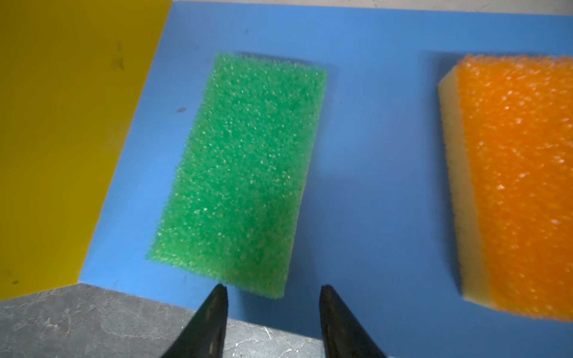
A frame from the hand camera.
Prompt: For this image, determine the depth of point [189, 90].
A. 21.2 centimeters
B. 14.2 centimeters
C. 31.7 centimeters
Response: B. 14.2 centimeters

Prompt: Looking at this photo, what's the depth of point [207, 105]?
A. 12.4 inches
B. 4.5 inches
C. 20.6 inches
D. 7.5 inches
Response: B. 4.5 inches

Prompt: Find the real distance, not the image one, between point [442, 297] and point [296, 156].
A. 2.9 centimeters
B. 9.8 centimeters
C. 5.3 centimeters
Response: B. 9.8 centimeters

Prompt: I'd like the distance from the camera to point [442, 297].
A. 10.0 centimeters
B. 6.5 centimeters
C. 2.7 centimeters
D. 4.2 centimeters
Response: A. 10.0 centimeters

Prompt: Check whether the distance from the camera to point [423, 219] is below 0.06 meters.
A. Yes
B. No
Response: B. No

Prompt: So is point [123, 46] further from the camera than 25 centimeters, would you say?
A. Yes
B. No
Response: B. No

